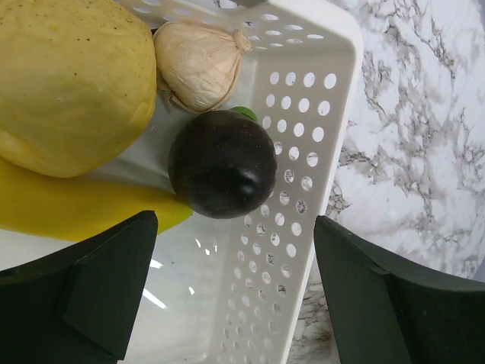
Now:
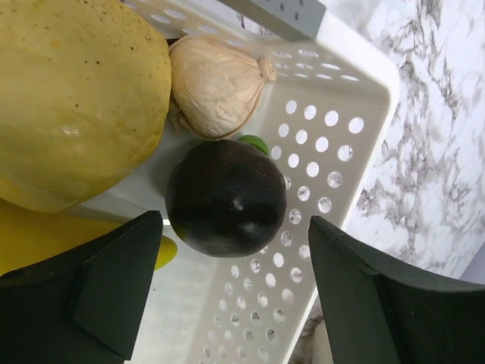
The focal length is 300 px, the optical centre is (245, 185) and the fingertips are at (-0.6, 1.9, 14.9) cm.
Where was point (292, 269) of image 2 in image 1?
[292, 225]
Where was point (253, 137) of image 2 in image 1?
[242, 108]
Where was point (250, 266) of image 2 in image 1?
[256, 231]
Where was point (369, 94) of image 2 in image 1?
[336, 49]
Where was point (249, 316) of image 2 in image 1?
[260, 275]
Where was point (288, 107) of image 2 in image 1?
[272, 78]
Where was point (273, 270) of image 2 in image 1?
[276, 229]
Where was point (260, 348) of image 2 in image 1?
[273, 304]
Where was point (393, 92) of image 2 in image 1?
[357, 45]
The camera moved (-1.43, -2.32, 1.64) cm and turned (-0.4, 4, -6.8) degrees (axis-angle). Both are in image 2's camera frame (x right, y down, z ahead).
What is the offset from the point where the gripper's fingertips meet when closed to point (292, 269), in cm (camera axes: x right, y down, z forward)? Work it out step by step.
In image 1: (292, 225)
Lens distortion: small
With the camera's turn undone = (292, 225) rotated by (0.4, -4, 6.8) degrees = (266, 227)
Shift in y = 227 − 269 = -42 px
Pixels from centre = 227 − 185 = 42 px
Depth = (focal length × move down − pixels from centre × move ahead) / shift = (300 × (-2.32) − 42 × 1.64) / (-42) = (-696 − 68.88) / (-42) = -764.88 / (-42) = 18.2 cm
Right of the camera = (x − centre x) × depth / focal length = (292 − 245) × 18.2 / 300 = 2.9 cm
Down from the camera = (y − centre y) × depth / focal length = (269 − 185) × 18.2 / 300 = 5.1 cm
From the fingertips = (right, down, depth) − fingertips = (2.9, 5.1, 18.2) − (-0.6, 1.9, 14.9) = (3.5, 3.2, 3.3) cm
Between the fingers? no
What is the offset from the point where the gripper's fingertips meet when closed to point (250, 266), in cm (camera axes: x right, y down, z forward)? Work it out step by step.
In image 1: (256, 231)
Lens distortion: small
With the camera's turn undone = (256, 231) rotated by (0.4, -4, 6.8) degrees = (230, 229)
Shift in y = 229 − 266 = -37 px
Pixels from centre = 229 − 185 = 44 px
Depth = (focal length × move down − pixels from centre × move ahead) / shift = (300 × (-2.32) − 44 × 1.64) / (-37) = (-696 − 72.16) / (-37) = -768.16 / (-37) = 20.8 cm
Right of the camera = (x − centre x) × depth / focal length = (250 − 245) × 20.8 / 300 = 0.3 cm
Down from the camera = (y − centre y) × depth / focal length = (266 − 185) × 20.8 / 300 = 5.6 cm
From the fingertips = (right, down, depth) − fingertips = (0.3, 5.6, 20.8) − (-0.6, 1.9, 14.9) = (0.9, 3.7, 5.9) cm
Between the fingers? no
